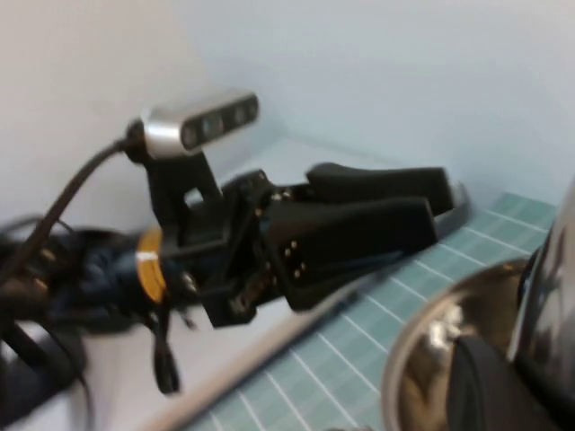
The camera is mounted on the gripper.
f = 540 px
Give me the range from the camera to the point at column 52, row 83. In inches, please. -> 40.3 inches
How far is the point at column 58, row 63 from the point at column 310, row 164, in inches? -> 19.8 inches
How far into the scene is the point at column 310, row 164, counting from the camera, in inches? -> 40.9 inches
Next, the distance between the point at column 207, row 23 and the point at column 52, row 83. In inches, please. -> 12.5 inches
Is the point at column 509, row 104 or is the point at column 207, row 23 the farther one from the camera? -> The point at column 207, row 23
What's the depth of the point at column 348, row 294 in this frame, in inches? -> 27.2 inches
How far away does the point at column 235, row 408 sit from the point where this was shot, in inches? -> 24.8 inches
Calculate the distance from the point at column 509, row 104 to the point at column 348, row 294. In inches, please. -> 11.9 inches
